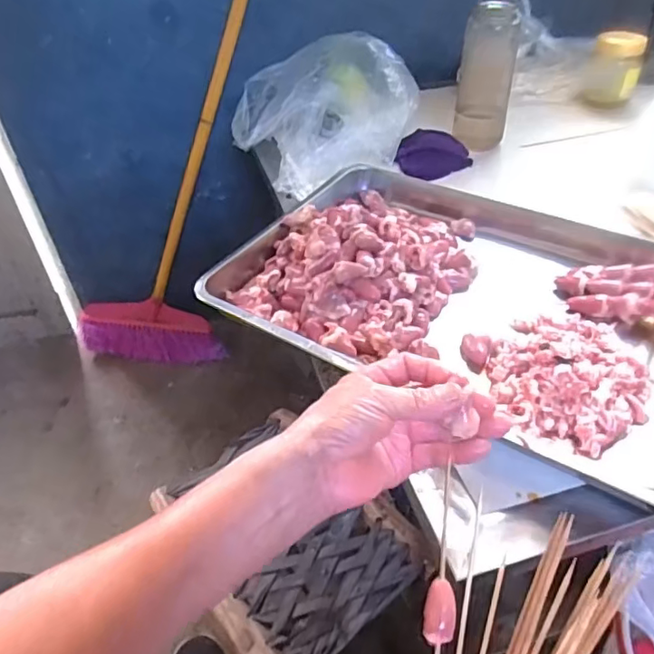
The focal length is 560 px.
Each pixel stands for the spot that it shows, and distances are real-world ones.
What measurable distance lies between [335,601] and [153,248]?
0.784m

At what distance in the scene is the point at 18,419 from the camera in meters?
1.086

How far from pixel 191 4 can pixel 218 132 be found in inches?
7.92

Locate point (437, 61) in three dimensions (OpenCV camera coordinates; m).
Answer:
(0.201, -0.487, 1.019)

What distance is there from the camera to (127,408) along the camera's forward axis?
113.3 cm

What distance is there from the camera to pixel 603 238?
628mm

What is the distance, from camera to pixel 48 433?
1.092 metres

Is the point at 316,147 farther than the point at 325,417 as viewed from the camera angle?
Yes

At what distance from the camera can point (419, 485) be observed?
1.372 feet

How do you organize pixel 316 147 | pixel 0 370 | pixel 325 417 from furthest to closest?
pixel 0 370, pixel 316 147, pixel 325 417

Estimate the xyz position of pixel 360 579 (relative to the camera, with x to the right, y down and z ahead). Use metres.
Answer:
(0.036, 0.274, 0.604)

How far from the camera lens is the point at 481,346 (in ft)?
1.668

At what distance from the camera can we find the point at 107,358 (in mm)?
1214

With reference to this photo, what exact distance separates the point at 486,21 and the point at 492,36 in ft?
0.066

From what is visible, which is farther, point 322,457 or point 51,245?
point 51,245

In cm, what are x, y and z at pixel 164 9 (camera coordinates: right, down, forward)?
(-25.9, -50.6, 88.7)

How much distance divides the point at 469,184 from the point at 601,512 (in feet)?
1.543

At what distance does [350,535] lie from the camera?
0.644 m

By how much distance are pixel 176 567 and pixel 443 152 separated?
658mm

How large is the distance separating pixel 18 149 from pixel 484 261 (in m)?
0.869

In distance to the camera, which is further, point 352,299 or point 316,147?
point 316,147

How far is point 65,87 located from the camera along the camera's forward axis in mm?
926

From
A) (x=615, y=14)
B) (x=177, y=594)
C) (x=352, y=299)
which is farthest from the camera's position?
(x=615, y=14)
